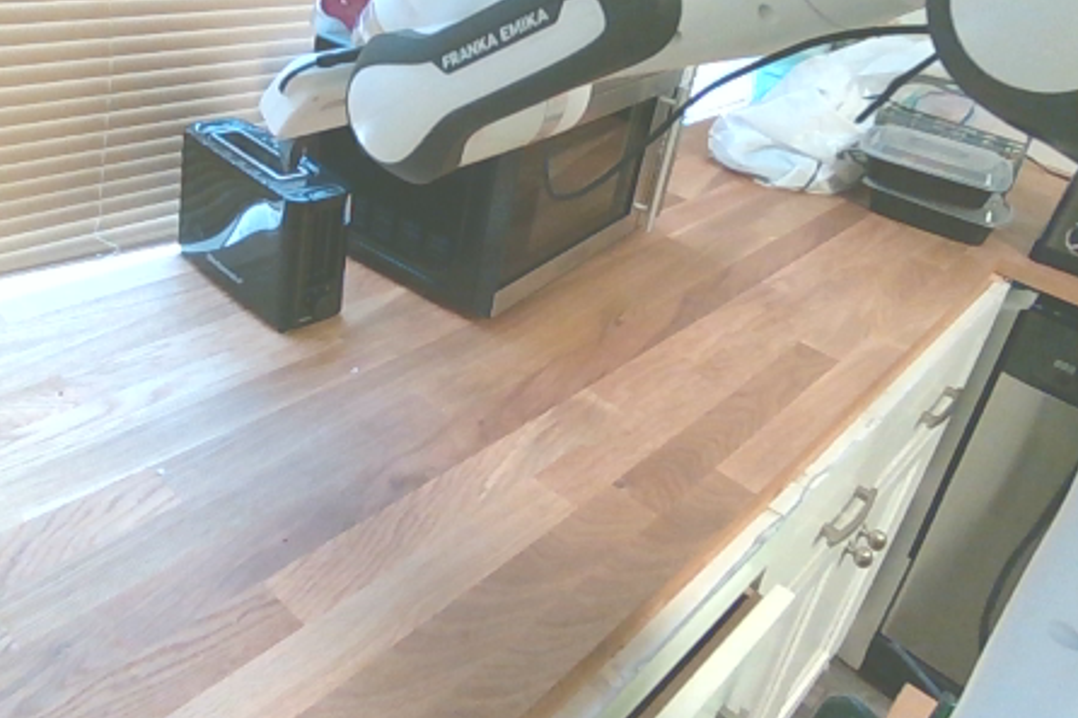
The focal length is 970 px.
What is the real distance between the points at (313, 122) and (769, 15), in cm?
41.2
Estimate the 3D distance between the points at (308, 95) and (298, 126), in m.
0.05
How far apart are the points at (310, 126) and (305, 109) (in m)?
0.04
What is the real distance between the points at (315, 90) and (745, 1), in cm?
36.2
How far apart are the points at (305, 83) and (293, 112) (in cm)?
2.7
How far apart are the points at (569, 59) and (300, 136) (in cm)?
36.6
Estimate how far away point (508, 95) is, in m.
0.54
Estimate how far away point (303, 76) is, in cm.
72.7
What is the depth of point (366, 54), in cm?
61.1
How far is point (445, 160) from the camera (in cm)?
61.5
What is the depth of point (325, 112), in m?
0.77
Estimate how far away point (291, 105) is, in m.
0.74
